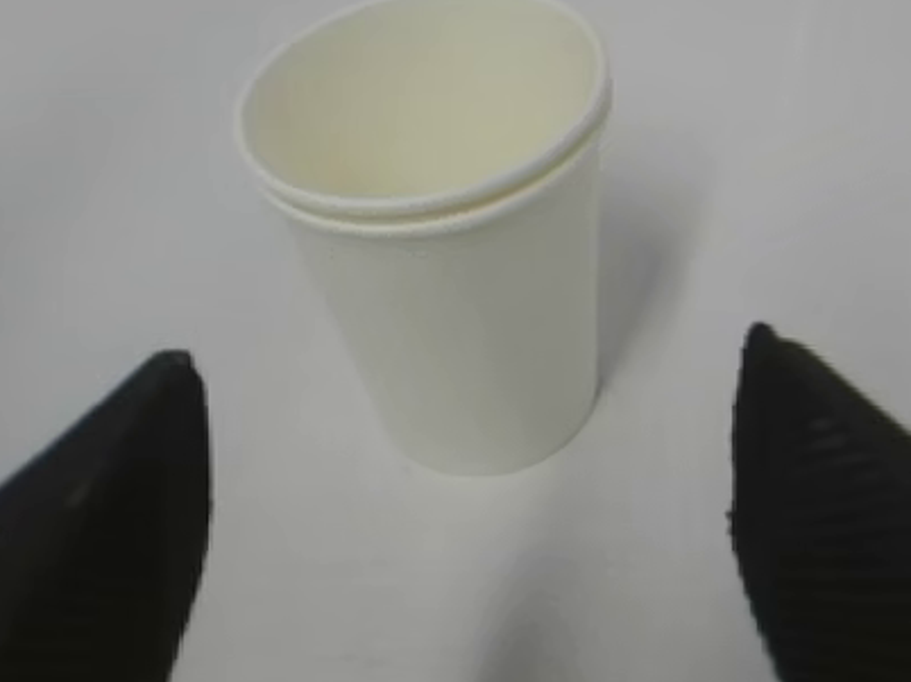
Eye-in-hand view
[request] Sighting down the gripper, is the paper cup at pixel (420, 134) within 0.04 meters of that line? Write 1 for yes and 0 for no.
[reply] 1
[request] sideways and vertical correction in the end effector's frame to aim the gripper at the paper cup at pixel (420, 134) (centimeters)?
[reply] Shift 0.8 centimeters to the left and 2.1 centimeters down.
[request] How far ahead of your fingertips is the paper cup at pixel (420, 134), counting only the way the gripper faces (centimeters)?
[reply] 13.4 centimeters ahead.
